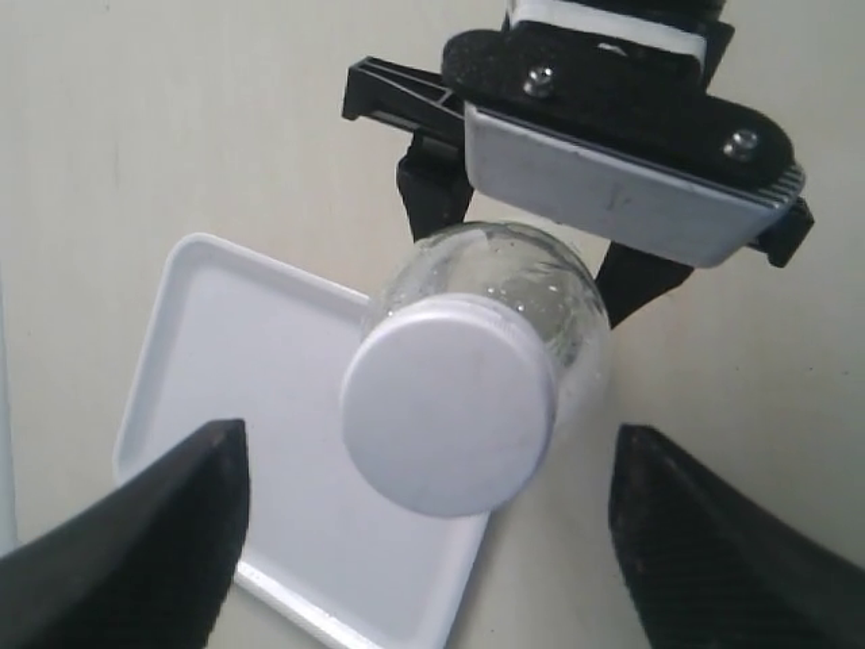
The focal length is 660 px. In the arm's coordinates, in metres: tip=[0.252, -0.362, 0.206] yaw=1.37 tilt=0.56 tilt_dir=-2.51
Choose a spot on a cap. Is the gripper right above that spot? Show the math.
Cap: pixel (449, 403)
Where the gripper would land: (443, 469)
Offset right in the image ≈ 0.002 m
Offset up in the image ≈ 0.013 m
Image right, in the arm's axes = (cos(yaw), sin(yaw)) = (cos(1.37), sin(1.37)) = (0.199, 0.980)
Image up, in the arm's axes = (-sin(yaw), cos(yaw)) = (-0.980, 0.199)
Move = offset right × image right + offset up × image up = 0.002 × (0.199, 0.980) + 0.013 × (-0.980, 0.199) = (-0.012, 0.005) m
Target = tip + move = (0.252, -0.362) + (-0.012, 0.005) = (0.240, -0.357) m
Length of the move = √((-0.012)² + 0.005²) = 0.013 m
Lined up (within 0.02 m)? 0.013 < 0.02, so yes
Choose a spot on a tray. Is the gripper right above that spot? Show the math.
Tray: pixel (231, 380)
Where the gripper would land: (443, 469)
Offset right in the image ≈ -0.245 m
Offset up in the image ≈ -0.020 m, ignoring height (the point only appears above the landing spot because of the viewpoint)
Image right, in the arm's axes = (cos(yaw), sin(yaw)) = (cos(1.37), sin(1.37)) = (0.199, 0.980)
Image up, in the arm's axes = (-sin(yaw), cos(yaw)) = (-0.980, 0.199)
Move = offset right × image right + offset up × image up = -0.245 × (0.199, 0.980) + (-0.020) × (-0.980, 0.199) = (-0.029, -0.244) m
Target = tip + move = (0.252, -0.362) + (-0.029, -0.244) = (0.223, -0.606) m
Length of the move = √((-0.029)² + (-0.244)²) = 0.246 m
Lined up (within 0.02 m)? 0.246 ≥ 0.02, so no
